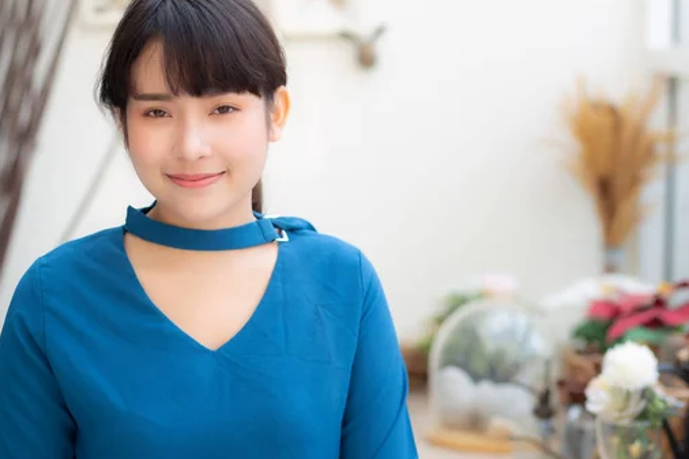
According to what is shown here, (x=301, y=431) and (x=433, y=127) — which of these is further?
(x=433, y=127)

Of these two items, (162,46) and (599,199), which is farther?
(599,199)

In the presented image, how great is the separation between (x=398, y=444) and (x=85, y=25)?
217 centimetres

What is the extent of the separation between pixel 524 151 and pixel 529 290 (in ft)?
1.24

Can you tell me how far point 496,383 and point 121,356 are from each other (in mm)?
1573

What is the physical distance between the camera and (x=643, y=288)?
2513 millimetres

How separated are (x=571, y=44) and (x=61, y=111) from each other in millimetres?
1343

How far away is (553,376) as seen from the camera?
8.28 feet

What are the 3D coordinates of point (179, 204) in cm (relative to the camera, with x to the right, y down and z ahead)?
(-15, -2, 103)

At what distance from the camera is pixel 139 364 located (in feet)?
3.35

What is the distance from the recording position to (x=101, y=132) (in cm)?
307

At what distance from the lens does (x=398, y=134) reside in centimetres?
306

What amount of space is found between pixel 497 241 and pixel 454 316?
563 mm

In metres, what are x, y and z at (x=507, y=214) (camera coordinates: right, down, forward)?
(0.43, -0.04, 3.08)

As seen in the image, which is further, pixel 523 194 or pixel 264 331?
pixel 523 194

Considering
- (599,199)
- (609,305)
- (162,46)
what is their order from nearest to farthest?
(162,46), (609,305), (599,199)

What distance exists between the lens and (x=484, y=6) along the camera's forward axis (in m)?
3.02

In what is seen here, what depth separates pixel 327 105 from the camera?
306 cm

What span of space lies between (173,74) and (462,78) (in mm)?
2110

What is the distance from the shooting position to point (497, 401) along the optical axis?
8.15ft

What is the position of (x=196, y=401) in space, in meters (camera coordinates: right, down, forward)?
(-0.13, 0.15, 1.01)

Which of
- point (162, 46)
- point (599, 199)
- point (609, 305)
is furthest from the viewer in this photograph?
point (599, 199)

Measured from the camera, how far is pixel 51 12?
9.76 feet
